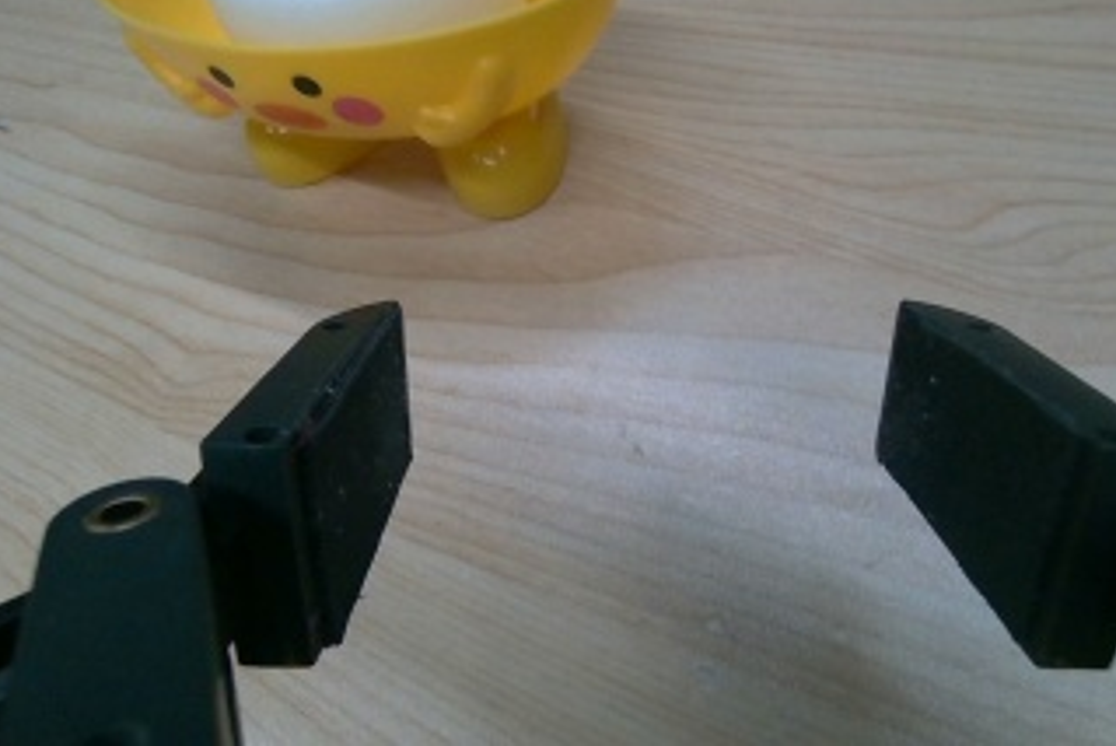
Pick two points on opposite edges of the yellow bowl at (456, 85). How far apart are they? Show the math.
Real span ≈ 9.4 cm
Edge pixels: (145, 61), (582, 61)
Apparent span = 582 − 145 = 437 px
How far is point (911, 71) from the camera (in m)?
0.19
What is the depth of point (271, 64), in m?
0.14
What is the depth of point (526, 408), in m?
0.15
